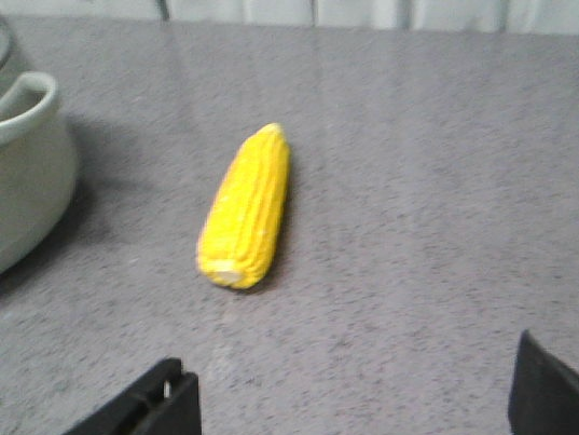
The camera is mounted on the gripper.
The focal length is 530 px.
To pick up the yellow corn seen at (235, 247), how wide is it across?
In reality, the yellow corn seen at (235, 247) is 4.9 cm wide.
